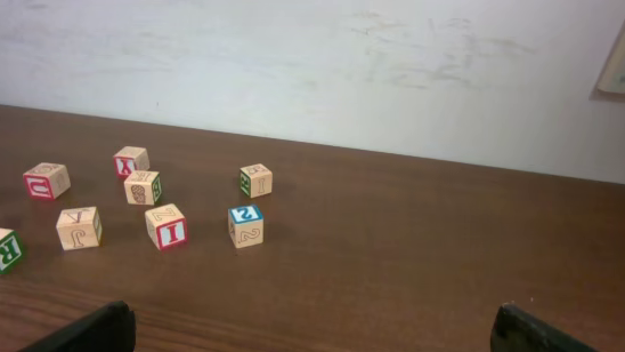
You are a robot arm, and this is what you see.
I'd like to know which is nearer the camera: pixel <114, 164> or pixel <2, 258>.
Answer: pixel <2, 258>
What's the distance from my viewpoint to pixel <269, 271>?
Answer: 14.0 inches
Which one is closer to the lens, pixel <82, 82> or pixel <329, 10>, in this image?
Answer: pixel <329, 10>
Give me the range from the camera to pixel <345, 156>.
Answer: 24.0 inches
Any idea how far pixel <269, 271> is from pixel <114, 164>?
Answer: 12.1 inches
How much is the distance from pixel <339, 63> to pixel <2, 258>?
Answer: 18.8 inches
